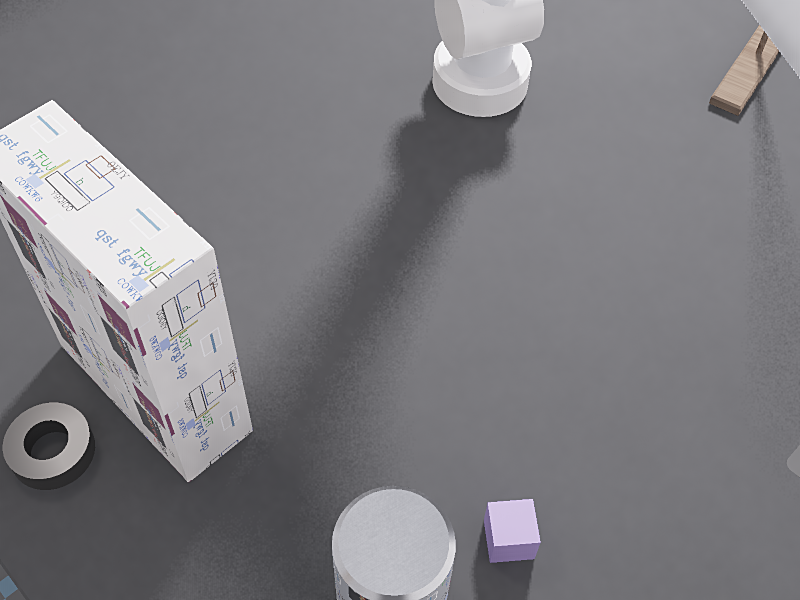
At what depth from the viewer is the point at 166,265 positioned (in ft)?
1.889

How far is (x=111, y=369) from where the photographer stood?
0.704 m

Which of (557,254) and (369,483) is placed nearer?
(369,483)

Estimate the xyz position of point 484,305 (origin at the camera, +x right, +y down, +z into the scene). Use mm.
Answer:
(69, 4, 840)

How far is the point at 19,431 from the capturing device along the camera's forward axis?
0.747 meters

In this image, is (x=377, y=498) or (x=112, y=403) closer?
(x=377, y=498)

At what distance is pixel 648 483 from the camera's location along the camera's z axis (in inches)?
29.70

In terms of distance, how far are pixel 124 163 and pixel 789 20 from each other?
60.8cm

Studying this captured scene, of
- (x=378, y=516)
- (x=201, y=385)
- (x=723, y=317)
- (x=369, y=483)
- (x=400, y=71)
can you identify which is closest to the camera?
(x=378, y=516)

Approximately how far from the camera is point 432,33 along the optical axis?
1.023 meters

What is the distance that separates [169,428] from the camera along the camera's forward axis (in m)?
0.676

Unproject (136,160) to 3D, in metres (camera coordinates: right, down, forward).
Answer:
(-0.236, -0.125, 0.921)

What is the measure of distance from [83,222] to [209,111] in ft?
1.273

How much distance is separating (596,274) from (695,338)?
0.096m

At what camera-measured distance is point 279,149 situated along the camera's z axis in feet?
3.058

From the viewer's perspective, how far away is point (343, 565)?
0.602 m

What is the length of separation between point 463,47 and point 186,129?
0.264 m
